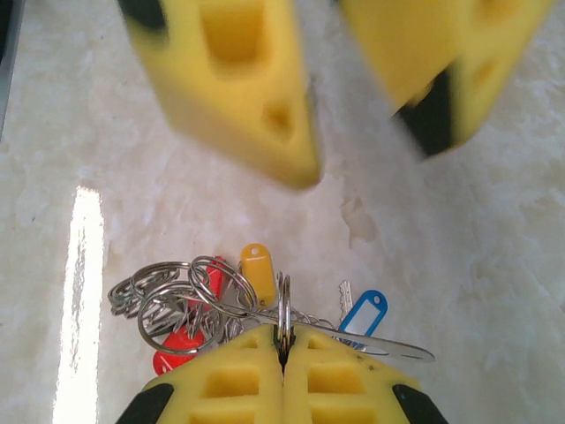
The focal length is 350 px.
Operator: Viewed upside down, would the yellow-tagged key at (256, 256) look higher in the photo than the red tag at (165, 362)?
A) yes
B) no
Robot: B)
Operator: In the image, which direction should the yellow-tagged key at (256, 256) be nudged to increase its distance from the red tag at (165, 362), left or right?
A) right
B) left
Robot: A)
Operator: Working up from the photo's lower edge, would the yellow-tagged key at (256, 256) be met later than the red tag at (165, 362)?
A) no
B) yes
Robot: B)
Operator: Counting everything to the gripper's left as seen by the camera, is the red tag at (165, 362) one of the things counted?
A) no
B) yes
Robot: B)
